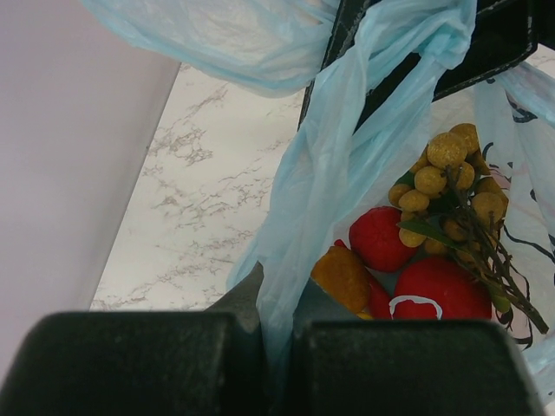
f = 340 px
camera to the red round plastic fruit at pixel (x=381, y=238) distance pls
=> From the viewpoint of this photo, the red round plastic fruit at pixel (x=381, y=238) is 32.6 centimeters away.
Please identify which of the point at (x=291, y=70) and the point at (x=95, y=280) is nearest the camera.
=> From the camera's viewpoint, the closer of the point at (x=291, y=70) and the point at (x=95, y=280) is the point at (x=291, y=70).
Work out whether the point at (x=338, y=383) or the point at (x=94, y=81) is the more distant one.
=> Of the point at (x=338, y=383) and the point at (x=94, y=81), the more remote from the camera is the point at (x=94, y=81).
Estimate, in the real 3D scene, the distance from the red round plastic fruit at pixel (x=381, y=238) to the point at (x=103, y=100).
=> The actual distance between the red round plastic fruit at pixel (x=381, y=238) and the point at (x=103, y=100) is close to 45.9 centimeters.
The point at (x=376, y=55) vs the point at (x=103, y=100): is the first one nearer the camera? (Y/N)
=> Y
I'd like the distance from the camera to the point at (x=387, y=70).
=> Seen from the camera, the point at (x=387, y=70) lies at a depth of 9.6 centimeters.
